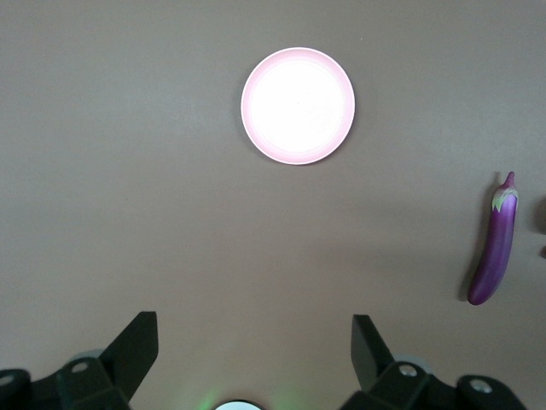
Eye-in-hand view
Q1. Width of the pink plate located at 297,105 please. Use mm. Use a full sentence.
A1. The physical width of the pink plate located at 297,105 comes out to 197 mm.

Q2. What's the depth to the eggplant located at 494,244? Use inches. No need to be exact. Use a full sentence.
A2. Along the camera's viewing axis, the eggplant located at 494,244 is 23 in out.

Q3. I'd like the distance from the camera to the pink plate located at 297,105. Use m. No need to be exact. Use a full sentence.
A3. In camera coordinates, the pink plate located at 297,105 has a depth of 0.59 m.

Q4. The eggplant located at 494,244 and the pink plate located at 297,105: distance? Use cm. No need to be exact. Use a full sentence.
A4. As the crow flies, the eggplant located at 494,244 to the pink plate located at 297,105 is 43 cm.

